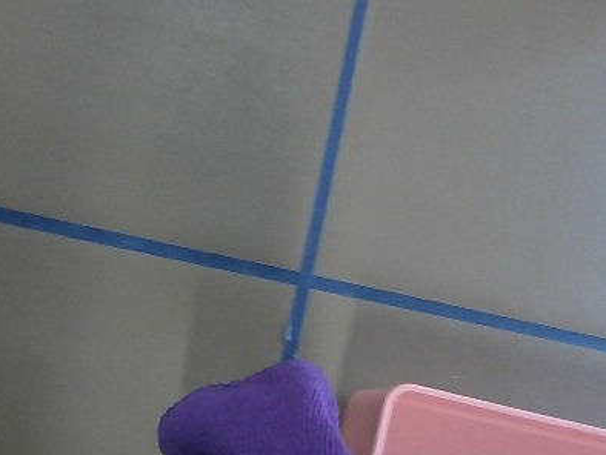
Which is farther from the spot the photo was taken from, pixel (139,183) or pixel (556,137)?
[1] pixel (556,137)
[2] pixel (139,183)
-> [1] pixel (556,137)
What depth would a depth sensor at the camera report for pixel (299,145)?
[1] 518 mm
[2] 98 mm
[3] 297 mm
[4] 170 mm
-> [1] 518 mm
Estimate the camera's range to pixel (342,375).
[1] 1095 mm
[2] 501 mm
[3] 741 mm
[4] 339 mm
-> [2] 501 mm
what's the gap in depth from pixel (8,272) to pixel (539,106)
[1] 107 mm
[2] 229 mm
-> [1] 107 mm
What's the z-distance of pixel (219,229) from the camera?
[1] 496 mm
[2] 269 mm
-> [1] 496 mm
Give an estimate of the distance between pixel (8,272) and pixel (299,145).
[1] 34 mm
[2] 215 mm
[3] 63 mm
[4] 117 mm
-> [2] 215 mm
